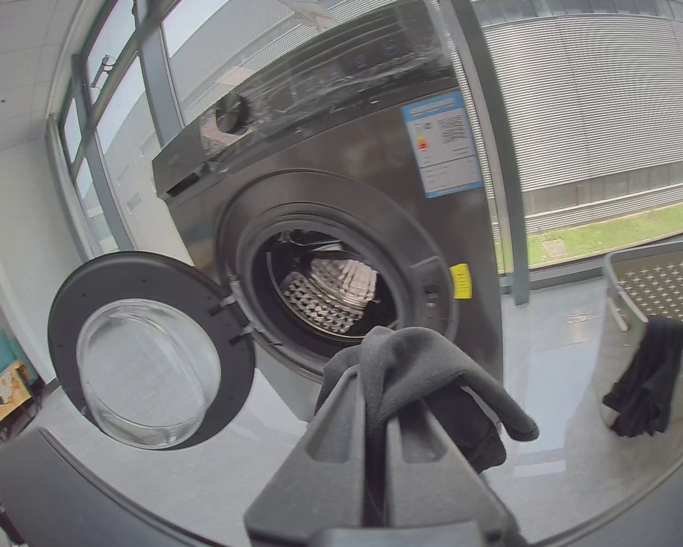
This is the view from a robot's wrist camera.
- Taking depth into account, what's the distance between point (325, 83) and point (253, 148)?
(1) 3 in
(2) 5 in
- (2)
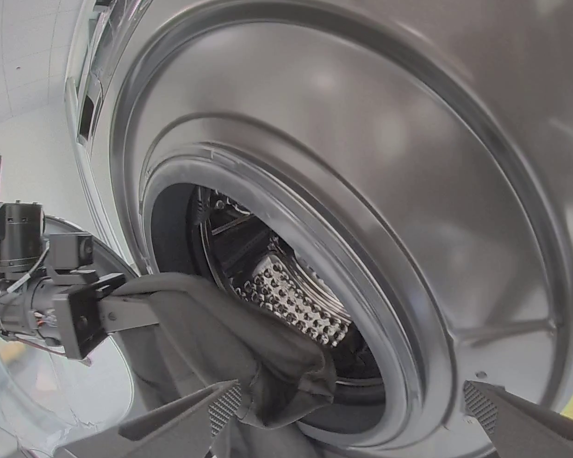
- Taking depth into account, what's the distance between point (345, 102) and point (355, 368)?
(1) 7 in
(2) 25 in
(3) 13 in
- (3)
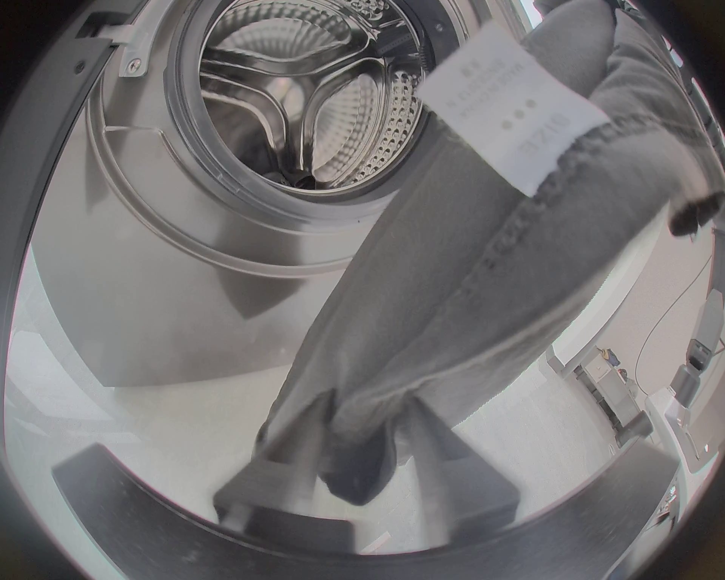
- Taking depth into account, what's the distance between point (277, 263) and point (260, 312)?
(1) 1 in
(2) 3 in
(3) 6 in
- (2)
